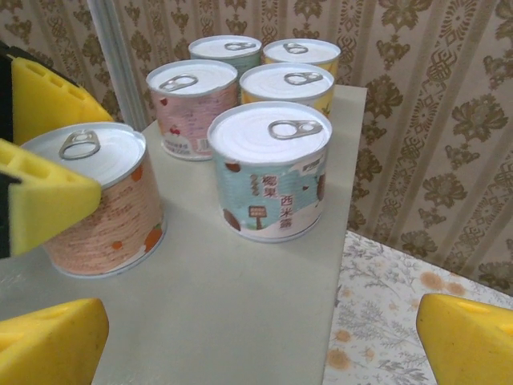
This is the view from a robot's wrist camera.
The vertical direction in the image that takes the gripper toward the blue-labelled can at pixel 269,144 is up.
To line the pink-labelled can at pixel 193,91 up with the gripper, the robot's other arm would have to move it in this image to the right.
